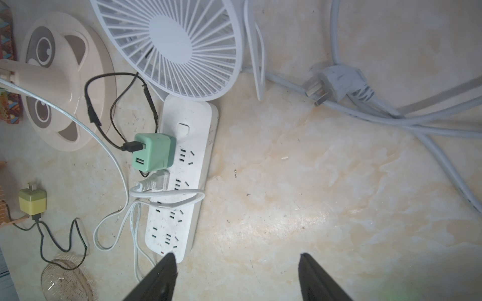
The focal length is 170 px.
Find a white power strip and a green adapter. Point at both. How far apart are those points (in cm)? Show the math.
White power strip: pixel (179, 182), depth: about 23.5 cm
Green adapter: pixel (152, 153), depth: about 19.3 cm
Offset in the image plane: about 4.0 cm
Depth offset = 23.5 - 19.3 = 4.2 cm
Distance = sqrt(offset in the image plane^2 + depth offset^2) = sqrt(4.0^2 + 4.2^2) = 5.8 cm
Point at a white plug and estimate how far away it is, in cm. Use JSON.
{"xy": [156, 182], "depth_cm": 22.1}
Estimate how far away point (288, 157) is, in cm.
21.7
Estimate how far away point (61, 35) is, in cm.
26.0
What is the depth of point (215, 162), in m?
0.247
